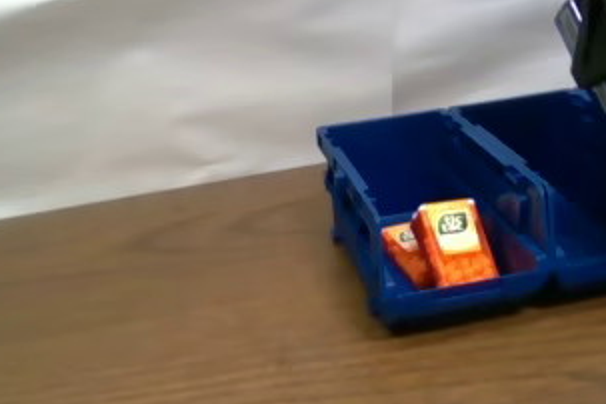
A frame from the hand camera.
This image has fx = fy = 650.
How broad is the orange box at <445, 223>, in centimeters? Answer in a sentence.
For the orange box at <445, 223>, the width is 3.7 centimeters.
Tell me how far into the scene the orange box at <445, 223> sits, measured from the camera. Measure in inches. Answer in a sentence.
In this image, the depth of the orange box at <445, 223> is roughly 15.7 inches.
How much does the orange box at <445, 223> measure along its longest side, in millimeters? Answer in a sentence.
Measured end to end, the orange box at <445, 223> is approximately 53 millimeters.
